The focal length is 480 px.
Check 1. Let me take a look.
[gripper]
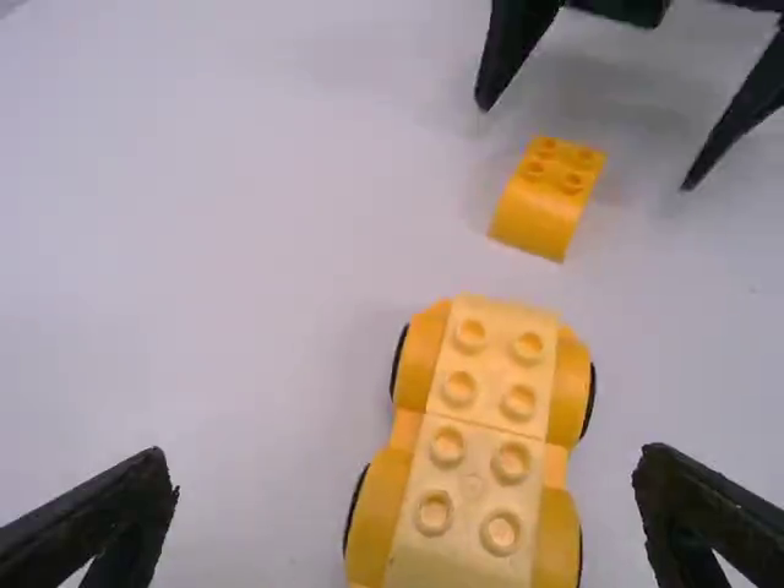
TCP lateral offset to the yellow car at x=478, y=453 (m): right: 0.02
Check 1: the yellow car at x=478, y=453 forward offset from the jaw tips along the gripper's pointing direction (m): 0.02
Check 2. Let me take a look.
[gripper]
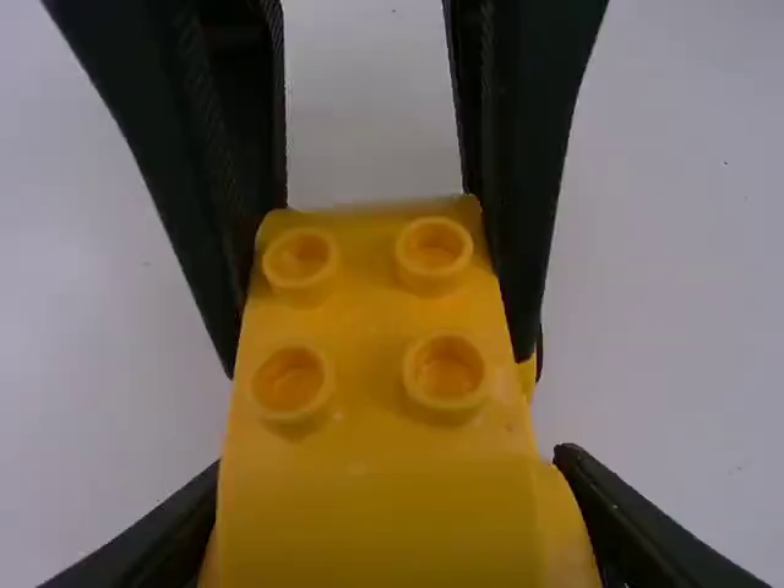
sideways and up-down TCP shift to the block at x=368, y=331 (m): left: 0.01 and up: 0.04
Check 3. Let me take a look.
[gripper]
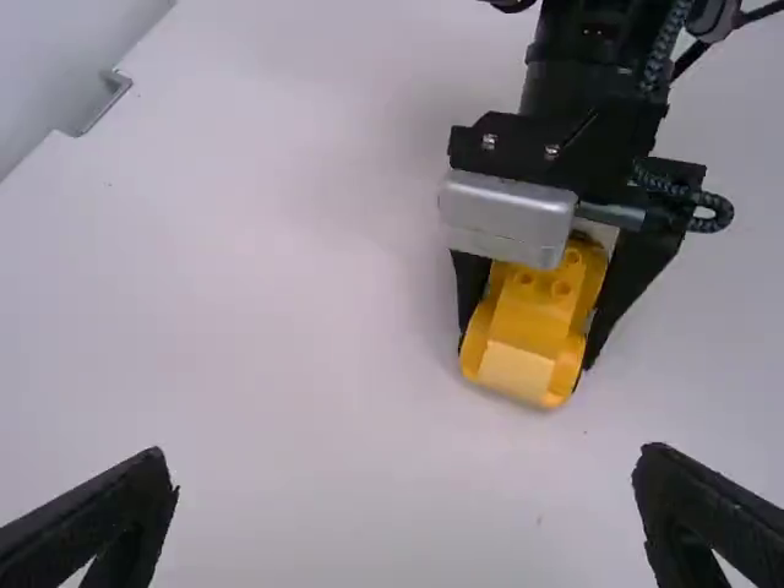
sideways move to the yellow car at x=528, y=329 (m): right: 0.06
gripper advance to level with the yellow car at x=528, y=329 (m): 0.12
